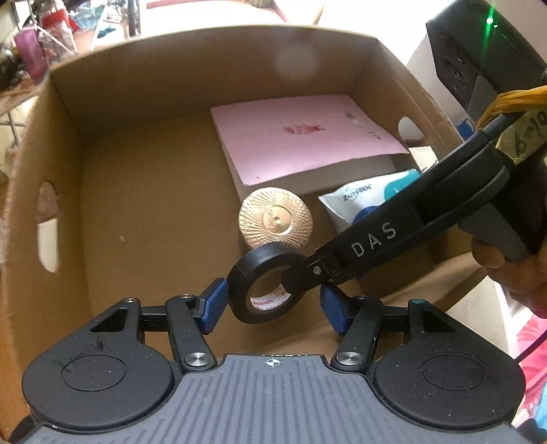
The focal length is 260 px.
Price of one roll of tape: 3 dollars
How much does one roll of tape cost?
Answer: One roll of tape costs 3 dollars.
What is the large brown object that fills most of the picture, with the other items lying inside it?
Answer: An open cardboard box
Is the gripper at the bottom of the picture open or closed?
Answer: Open
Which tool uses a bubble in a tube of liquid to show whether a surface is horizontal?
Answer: A spirit level
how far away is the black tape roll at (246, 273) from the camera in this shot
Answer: 14.3 centimeters.
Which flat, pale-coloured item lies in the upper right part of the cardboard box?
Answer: A pink box
